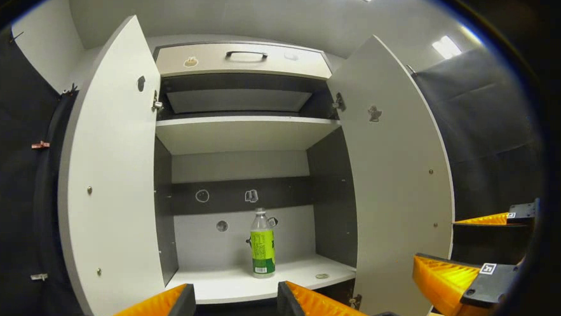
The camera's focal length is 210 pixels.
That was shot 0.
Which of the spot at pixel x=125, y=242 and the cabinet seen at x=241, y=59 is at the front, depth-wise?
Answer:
The spot at pixel x=125, y=242 is closer to the camera.
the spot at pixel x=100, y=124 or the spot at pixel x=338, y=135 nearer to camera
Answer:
The spot at pixel x=100, y=124 is closer to the camera.
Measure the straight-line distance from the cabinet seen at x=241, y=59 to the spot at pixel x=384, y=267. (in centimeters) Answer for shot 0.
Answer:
The distance is about 68.3cm.
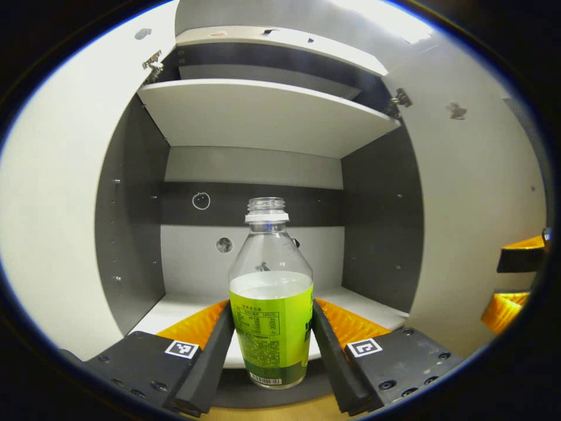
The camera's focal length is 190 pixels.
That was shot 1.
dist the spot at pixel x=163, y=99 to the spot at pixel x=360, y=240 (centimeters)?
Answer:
I'd say 55.8cm.
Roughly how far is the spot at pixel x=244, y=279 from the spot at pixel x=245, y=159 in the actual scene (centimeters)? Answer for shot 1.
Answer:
I get 40.6cm.
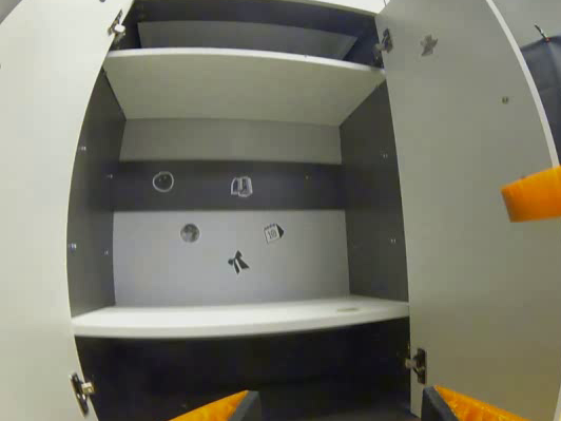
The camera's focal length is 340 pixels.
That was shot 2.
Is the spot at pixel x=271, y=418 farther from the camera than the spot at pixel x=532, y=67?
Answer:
no
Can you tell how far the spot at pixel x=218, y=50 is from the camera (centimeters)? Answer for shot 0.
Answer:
Somewhere near 50.5cm.
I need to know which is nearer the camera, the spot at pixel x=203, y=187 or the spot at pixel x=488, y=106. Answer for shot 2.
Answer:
The spot at pixel x=488, y=106 sits closer.
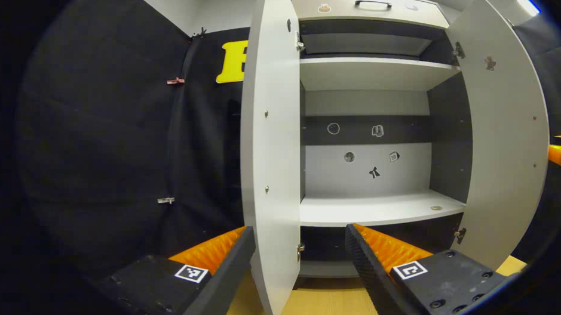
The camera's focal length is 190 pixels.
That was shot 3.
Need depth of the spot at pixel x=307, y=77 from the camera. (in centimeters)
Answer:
Approximately 54.4cm.
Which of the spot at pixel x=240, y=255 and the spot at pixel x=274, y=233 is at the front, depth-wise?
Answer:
The spot at pixel x=240, y=255 is nearer.
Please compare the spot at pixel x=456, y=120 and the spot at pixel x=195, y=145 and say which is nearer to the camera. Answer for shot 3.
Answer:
The spot at pixel x=456, y=120, I think.
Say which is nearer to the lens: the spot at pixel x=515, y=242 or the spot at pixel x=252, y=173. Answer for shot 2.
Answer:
Should be the spot at pixel x=515, y=242.
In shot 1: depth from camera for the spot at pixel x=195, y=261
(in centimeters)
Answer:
About 40.1cm.
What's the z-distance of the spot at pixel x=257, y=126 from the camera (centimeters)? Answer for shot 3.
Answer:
Somewhere near 18.2cm.
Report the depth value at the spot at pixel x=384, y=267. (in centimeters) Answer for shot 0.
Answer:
Approximately 34.2cm.
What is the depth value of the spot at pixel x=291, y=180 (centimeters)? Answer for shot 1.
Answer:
Around 48.6cm.
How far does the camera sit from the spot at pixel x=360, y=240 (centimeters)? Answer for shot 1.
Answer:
I'd say 45.0cm.
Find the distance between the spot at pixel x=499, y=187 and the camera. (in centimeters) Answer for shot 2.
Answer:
I'd say 28.9cm.
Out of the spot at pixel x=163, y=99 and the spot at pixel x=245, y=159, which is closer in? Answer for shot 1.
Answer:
The spot at pixel x=163, y=99 is nearer.
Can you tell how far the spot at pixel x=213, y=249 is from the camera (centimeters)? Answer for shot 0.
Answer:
About 57.4cm.
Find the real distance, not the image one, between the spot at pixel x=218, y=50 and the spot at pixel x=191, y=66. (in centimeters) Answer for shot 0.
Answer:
I'd say 10.4cm.
